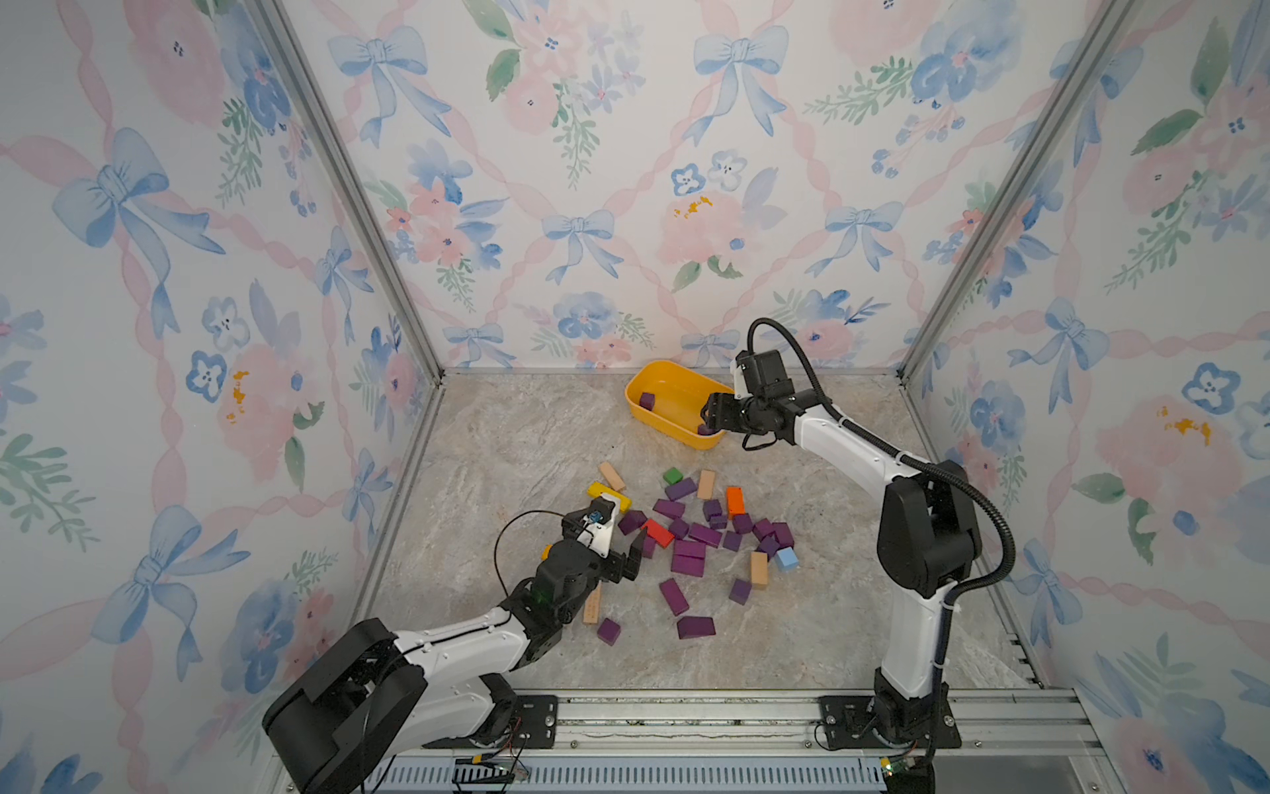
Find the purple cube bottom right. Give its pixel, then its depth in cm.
(739, 593), 86.4 cm
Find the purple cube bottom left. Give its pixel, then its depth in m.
(608, 630), 0.825 m
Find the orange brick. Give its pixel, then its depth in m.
(735, 497), 0.995 m
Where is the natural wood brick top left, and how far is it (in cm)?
(614, 480), 102.5 cm
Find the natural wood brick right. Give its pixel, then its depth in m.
(760, 561), 0.904 m
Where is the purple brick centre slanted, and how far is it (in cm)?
(700, 533), 95.6 cm
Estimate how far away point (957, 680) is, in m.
0.802
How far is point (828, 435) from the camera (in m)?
0.645
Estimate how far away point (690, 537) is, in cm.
94.8
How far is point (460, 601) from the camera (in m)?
0.877
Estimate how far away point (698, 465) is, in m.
1.063
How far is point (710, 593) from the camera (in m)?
0.889
